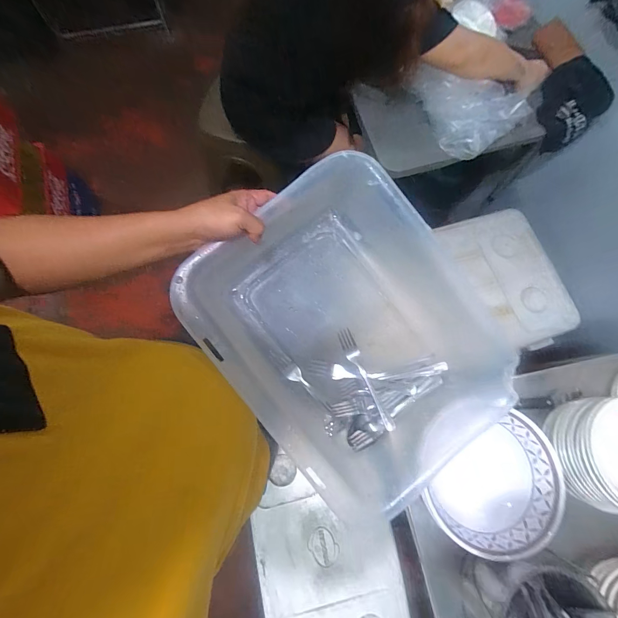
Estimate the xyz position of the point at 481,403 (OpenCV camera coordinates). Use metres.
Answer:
(0.250, 0.136, 0.468)

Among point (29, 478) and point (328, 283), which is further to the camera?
point (328, 283)

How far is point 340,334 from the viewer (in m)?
0.539

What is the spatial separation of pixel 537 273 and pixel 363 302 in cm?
85.7

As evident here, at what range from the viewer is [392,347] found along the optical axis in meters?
0.546

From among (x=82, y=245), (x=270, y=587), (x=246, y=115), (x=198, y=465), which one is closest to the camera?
(x=198, y=465)

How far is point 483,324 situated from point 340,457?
2.598ft

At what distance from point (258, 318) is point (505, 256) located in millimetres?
955

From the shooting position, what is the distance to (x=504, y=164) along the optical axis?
122.1cm

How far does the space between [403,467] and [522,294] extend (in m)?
0.874

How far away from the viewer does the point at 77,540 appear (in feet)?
0.586

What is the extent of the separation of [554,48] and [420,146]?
492mm

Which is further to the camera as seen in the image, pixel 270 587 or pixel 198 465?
pixel 270 587

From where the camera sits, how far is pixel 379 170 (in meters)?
0.411

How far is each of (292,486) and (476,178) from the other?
1.376 metres

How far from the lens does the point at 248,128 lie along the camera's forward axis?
1.086 metres

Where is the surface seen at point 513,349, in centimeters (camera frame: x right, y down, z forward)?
(65.7, 13.1, 104.0)

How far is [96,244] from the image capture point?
363 millimetres

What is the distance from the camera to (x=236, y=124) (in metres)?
1.079

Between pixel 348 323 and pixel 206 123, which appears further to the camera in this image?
pixel 206 123

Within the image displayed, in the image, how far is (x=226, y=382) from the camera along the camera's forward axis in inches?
14.76

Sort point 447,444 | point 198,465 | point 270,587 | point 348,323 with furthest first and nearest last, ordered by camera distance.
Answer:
1. point 270,587
2. point 348,323
3. point 447,444
4. point 198,465

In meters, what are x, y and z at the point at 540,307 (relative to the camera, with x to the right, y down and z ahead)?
(0.746, -0.004, 1.046)
